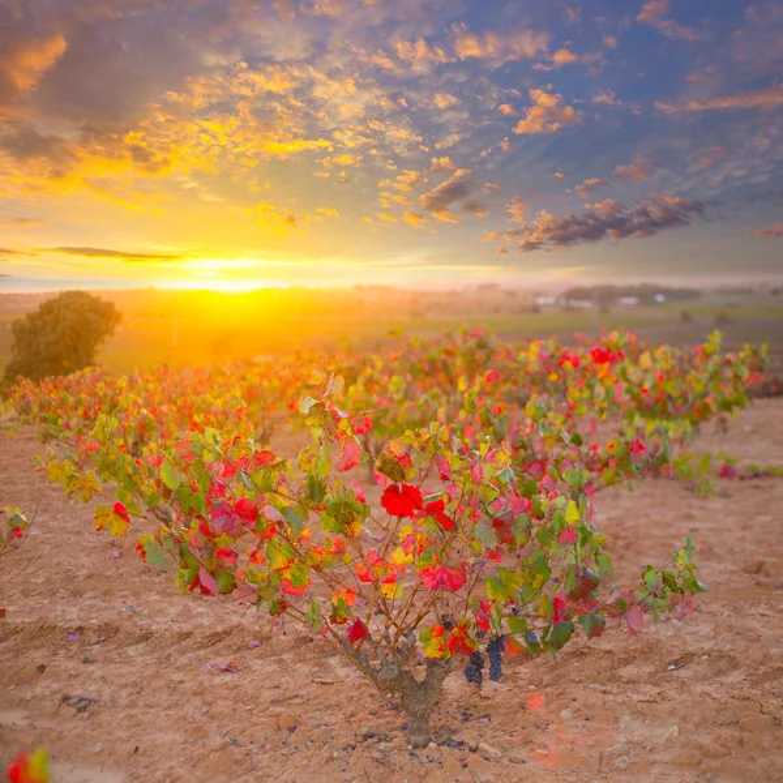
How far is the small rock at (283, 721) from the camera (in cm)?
370.3
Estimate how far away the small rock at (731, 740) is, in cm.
347.1
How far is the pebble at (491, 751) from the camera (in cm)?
339.1
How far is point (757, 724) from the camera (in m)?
3.580
